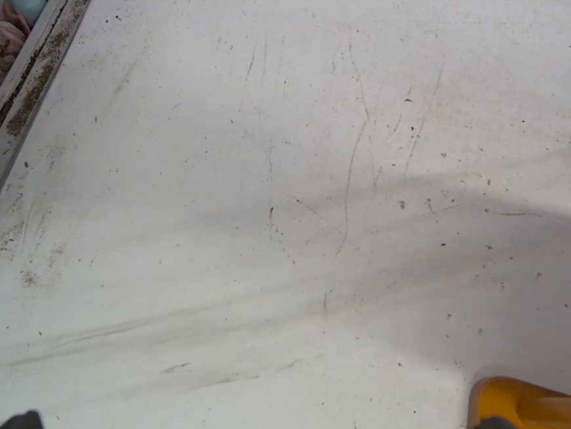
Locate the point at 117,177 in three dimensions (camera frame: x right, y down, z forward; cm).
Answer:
(-13.0, -2.7, 33.1)

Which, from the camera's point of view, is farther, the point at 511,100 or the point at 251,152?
the point at 511,100

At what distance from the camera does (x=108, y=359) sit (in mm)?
288

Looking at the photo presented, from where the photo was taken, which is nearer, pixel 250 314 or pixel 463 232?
pixel 250 314

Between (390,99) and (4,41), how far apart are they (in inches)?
14.28

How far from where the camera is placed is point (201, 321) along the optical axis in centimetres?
29.8

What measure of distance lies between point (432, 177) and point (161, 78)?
231mm

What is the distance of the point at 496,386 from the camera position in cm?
28.5

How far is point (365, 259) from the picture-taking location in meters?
0.317

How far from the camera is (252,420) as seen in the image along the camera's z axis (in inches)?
11.00

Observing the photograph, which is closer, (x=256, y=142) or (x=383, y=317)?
(x=383, y=317)

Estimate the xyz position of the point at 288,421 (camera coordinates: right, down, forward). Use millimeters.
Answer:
(1, 120, 280)

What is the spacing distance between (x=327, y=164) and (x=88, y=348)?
208 mm

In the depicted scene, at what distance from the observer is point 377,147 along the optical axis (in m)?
0.348

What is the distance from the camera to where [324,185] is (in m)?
0.335

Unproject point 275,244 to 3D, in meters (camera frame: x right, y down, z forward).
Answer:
(-0.008, 0.020, 0.318)

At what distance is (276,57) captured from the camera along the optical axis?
0.373 metres

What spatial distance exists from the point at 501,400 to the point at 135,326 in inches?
9.26

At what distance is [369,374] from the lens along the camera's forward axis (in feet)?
0.956

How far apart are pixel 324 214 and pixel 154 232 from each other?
0.125 m

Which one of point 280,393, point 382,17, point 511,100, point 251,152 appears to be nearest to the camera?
point 280,393

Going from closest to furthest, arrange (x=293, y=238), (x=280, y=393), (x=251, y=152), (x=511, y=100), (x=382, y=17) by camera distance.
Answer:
1. (x=280, y=393)
2. (x=293, y=238)
3. (x=251, y=152)
4. (x=511, y=100)
5. (x=382, y=17)

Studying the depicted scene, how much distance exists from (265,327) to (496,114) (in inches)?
9.52
